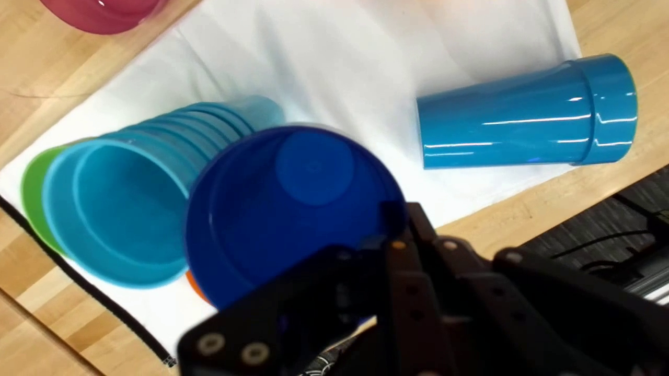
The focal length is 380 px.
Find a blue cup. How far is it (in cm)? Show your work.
Position in the image: (554, 115)
Edges: (523, 74), (533, 162)
Size in pixels = sqrt((533 - 523)^2 + (162 - 74)^2) = 89 px
Actual size ≈ 7.4 cm
Depth = focal length * actual size / size in pixels = 380 * 7.4 / 89 = 31.6 cm
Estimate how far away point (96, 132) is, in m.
0.389
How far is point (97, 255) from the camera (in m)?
0.265
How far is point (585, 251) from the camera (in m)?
1.522
